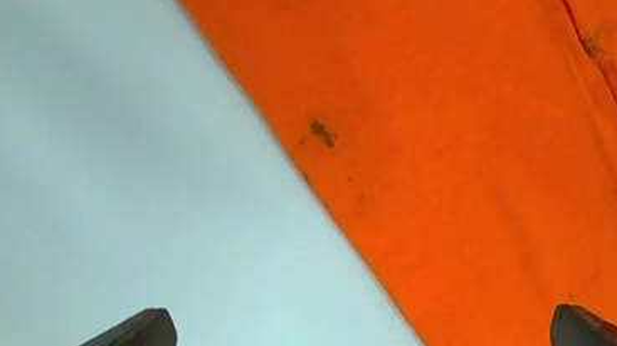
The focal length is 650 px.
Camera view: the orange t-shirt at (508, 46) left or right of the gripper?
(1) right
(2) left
1

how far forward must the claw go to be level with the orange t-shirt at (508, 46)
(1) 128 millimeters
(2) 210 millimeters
1

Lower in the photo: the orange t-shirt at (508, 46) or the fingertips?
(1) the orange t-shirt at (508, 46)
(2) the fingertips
2

